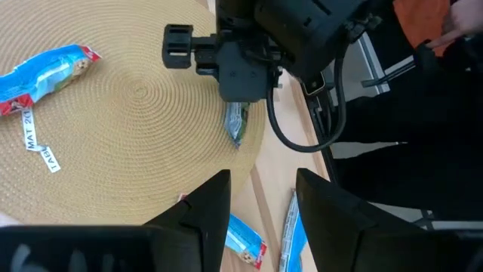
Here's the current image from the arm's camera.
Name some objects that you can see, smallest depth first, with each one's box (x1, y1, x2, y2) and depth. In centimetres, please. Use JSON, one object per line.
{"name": "white paper label strip", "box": [22, 109, 38, 151], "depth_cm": 26.3}
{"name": "white paper label strip", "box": [40, 147, 60, 173], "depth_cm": 26.6}
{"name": "blue snack packet", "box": [0, 45, 100, 116], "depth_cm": 26.9}
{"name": "blue snack packet", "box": [225, 215, 267, 269], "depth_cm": 30.4}
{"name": "round woven placemat", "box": [0, 0, 265, 224], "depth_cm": 30.7}
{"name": "blue snack packet", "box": [279, 191, 307, 272], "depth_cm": 33.3}
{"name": "blue snack packet", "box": [224, 103, 250, 149], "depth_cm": 34.3}

